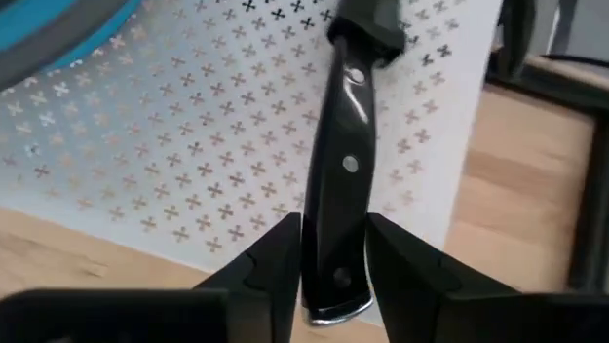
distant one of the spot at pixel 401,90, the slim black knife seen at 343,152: The spot at pixel 401,90.
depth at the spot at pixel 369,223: 3.9 inches.
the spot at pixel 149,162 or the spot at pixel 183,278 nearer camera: The spot at pixel 149,162.
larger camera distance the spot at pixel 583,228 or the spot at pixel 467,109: The spot at pixel 583,228.
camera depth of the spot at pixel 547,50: 12.0 inches.
